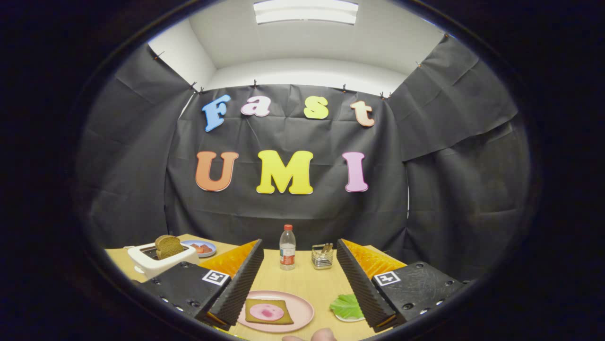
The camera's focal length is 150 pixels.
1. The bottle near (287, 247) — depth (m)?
Around 0.499 m
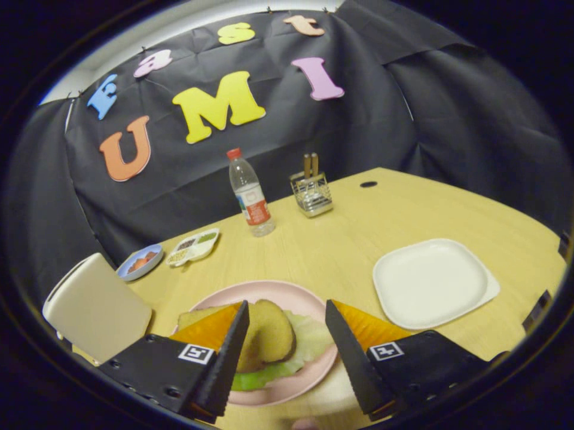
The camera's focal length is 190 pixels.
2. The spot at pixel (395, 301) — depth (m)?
Around 0.172 m
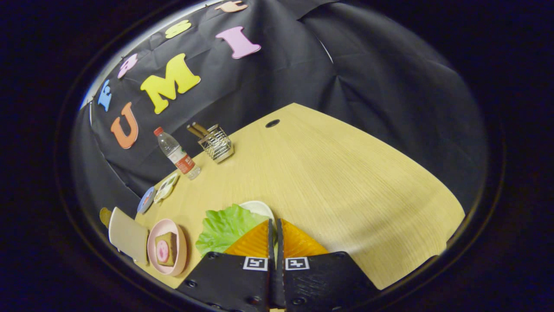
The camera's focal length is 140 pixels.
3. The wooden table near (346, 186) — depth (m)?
Around 0.187 m
